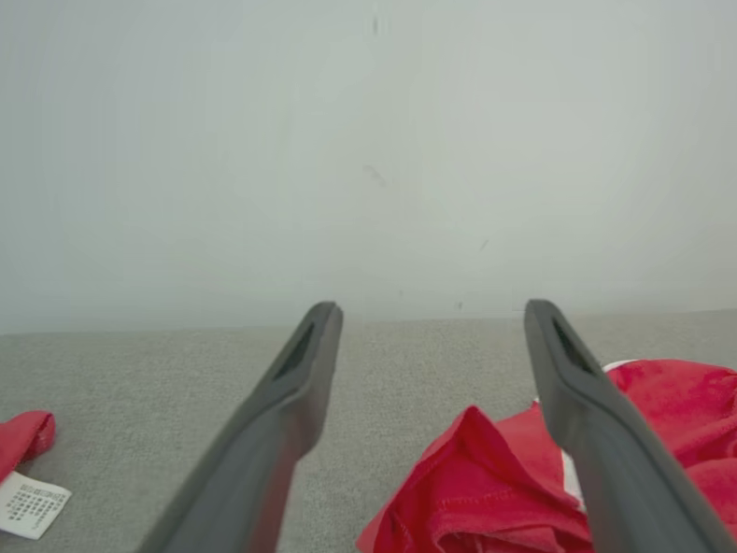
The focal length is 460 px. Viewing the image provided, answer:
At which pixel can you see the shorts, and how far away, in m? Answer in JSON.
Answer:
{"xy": [694, 399], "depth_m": 0.273}

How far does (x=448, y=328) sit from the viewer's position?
41.6 cm

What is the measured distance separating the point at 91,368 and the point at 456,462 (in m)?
0.27

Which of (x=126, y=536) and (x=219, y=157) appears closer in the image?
(x=126, y=536)

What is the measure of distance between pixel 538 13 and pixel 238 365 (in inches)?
19.33

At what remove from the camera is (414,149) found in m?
0.54

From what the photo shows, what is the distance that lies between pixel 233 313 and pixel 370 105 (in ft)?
0.98

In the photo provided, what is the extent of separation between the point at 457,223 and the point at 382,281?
0.12m

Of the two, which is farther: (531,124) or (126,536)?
(531,124)

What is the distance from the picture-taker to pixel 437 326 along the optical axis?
1.372ft

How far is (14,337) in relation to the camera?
377 millimetres

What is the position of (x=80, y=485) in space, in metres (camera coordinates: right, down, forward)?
(-0.145, 0.106, 0.243)

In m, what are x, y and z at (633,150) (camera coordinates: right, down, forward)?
(0.362, -0.173, 0.586)

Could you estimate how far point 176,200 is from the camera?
0.52m

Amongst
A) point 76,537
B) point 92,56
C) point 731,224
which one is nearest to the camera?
point 76,537

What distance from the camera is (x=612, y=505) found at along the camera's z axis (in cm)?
6.0

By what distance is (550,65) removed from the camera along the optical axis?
526mm

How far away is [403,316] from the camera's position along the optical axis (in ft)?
2.08
